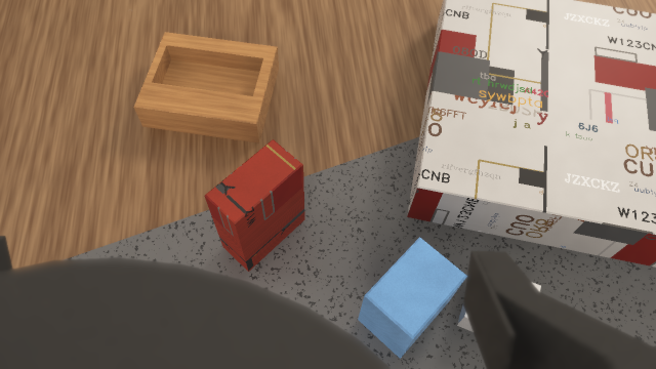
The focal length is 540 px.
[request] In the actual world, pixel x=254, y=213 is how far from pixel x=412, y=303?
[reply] approx. 10 cm
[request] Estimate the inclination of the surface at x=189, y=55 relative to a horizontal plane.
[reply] approx. 90 degrees
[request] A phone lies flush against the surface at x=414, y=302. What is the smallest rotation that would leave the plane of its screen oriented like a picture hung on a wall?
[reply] approx. 90 degrees
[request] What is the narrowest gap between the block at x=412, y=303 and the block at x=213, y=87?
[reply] approx. 14 cm
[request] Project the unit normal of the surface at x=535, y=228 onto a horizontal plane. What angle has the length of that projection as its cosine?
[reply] approx. 0 degrees
